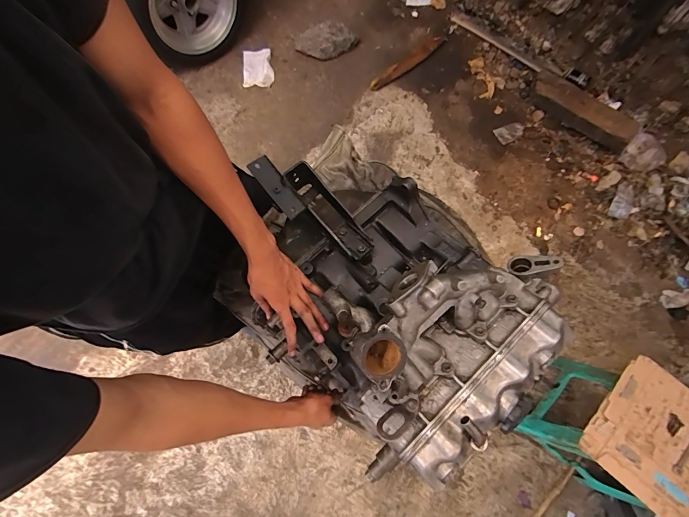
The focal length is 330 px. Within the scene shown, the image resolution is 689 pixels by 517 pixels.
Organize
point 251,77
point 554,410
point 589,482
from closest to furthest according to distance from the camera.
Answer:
point 589,482 < point 554,410 < point 251,77

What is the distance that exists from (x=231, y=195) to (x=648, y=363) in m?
1.051

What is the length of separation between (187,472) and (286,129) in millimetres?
1348

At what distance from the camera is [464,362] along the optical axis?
1.619ft

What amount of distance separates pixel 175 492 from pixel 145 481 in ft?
0.360

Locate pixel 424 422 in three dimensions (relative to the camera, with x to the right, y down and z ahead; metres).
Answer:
(0.111, 0.228, 0.463)

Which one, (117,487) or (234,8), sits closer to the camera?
(117,487)

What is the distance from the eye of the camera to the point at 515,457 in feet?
3.898

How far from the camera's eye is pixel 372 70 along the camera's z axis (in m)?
1.501

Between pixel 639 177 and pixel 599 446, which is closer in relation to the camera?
pixel 599 446

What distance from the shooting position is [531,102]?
1.423 m

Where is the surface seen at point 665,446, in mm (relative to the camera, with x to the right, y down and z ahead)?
(759, 443, 783)

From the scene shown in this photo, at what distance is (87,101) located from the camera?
0.252 meters

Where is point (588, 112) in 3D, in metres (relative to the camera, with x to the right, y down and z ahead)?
(0.974, -0.581, 1.321)

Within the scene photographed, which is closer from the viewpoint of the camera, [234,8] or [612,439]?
[612,439]

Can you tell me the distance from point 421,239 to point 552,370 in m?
1.003

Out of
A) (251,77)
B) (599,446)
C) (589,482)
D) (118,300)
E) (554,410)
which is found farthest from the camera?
(251,77)

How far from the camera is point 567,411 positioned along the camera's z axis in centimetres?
124.4

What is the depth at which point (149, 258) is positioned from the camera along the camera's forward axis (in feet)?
1.308

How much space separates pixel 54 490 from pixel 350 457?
0.992 meters

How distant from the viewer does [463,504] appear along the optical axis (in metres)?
1.151

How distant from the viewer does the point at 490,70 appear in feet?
4.780

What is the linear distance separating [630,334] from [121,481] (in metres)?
1.910
